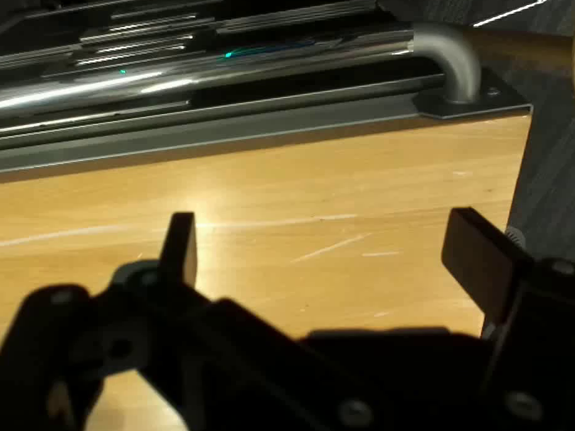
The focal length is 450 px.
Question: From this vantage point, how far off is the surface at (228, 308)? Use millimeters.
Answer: Around 98 mm.

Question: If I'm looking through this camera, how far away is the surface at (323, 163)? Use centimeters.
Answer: About 34.8 cm.

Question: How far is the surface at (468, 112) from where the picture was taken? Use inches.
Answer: About 13.0 in.

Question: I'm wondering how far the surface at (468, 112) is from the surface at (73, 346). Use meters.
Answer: It's about 0.310 m.

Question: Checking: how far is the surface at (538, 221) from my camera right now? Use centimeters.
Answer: It's 150.8 cm away.

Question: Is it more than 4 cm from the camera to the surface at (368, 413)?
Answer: yes

